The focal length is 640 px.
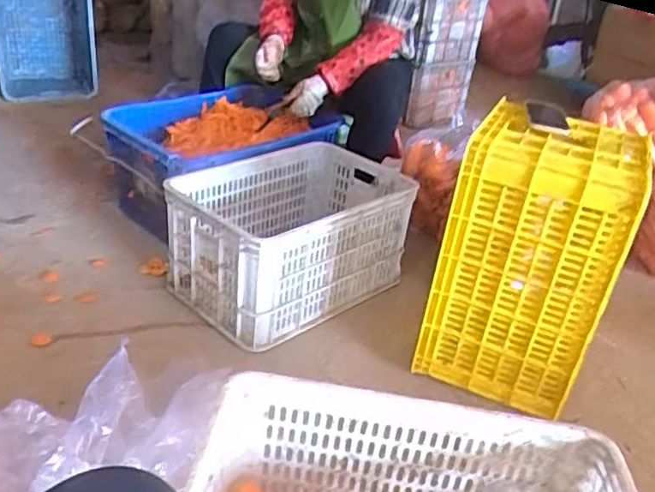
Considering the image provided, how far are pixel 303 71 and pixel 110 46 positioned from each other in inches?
48.66

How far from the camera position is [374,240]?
1498 millimetres

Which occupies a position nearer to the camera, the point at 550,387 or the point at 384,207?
the point at 550,387

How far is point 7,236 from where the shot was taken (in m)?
1.62

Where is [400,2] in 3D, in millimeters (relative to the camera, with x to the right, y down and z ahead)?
(194, -653, 1725)

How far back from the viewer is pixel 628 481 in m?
0.81

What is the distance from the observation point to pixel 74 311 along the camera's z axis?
1398 mm

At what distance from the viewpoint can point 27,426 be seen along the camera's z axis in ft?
2.90

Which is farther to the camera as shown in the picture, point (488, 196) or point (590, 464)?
point (488, 196)

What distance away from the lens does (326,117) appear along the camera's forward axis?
184.3cm

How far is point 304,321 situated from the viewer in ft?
4.71

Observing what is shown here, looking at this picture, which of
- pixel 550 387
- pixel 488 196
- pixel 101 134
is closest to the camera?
pixel 488 196

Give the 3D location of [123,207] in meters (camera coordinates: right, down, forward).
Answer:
(-0.586, -0.112, 1.820)

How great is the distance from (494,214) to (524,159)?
107 millimetres

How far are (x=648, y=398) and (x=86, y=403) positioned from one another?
117.8 cm

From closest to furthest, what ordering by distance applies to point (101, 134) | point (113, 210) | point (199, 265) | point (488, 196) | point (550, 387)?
point (488, 196), point (550, 387), point (199, 265), point (101, 134), point (113, 210)

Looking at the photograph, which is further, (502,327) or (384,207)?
(384,207)

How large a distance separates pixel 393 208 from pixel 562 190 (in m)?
0.47

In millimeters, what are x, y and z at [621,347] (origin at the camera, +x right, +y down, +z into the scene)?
(707, 244, 1569)

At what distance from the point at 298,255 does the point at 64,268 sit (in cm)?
60.6

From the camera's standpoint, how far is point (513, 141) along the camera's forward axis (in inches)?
45.52

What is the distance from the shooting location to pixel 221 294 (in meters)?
1.38

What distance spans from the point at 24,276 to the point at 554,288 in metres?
1.16
